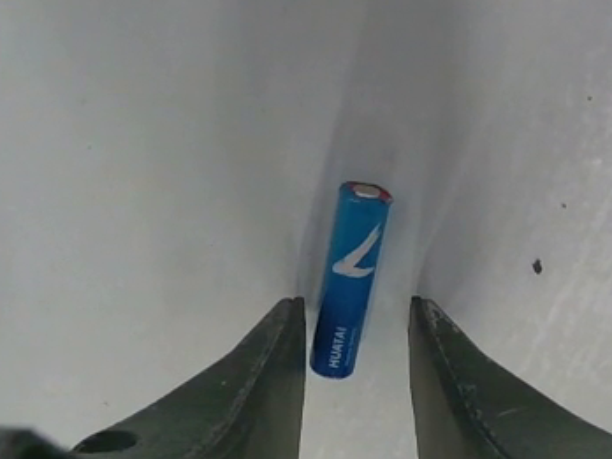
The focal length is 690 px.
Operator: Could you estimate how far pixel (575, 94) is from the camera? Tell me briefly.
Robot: The photo places pixel (575, 94) at a depth of 12.6 centimeters.
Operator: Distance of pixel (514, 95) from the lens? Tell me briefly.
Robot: The photo places pixel (514, 95) at a depth of 12.8 centimeters.
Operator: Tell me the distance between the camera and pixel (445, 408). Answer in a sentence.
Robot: As far as I can tell, pixel (445, 408) is 8.7 centimeters from the camera.
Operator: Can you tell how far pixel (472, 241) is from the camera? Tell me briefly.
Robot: From the lens, pixel (472, 241) is about 14.1 centimeters away.
